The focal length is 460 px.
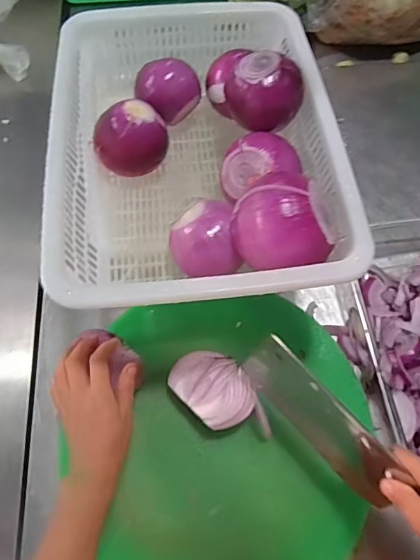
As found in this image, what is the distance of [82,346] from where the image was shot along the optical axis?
54.4cm

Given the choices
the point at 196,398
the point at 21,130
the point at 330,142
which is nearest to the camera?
the point at 330,142

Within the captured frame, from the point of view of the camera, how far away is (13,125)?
2.620 ft

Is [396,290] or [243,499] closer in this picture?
[243,499]

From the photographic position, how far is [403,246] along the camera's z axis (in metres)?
0.73

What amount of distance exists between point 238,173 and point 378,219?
0.34 metres

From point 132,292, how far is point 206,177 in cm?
24.5

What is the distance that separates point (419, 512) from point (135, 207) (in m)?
0.42

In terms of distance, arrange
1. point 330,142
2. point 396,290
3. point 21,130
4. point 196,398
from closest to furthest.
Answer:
point 330,142
point 196,398
point 396,290
point 21,130

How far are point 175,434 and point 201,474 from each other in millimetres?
54

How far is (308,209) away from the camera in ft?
1.37

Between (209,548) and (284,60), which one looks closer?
(284,60)

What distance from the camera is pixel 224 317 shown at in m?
0.65

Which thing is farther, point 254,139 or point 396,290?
point 396,290

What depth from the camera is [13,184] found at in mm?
769

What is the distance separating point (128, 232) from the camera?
0.56 m

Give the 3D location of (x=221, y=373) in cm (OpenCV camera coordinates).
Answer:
(1.3, 11.0, 57.7)

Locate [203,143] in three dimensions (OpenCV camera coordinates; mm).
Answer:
(-10, -191, 624)

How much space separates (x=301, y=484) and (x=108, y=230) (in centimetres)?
38.2

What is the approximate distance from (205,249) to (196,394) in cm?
19.3

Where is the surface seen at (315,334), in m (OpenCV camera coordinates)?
(0.141, 0.070, 0.638)

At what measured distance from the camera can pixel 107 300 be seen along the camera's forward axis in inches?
16.27

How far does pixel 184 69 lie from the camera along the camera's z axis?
0.57 metres
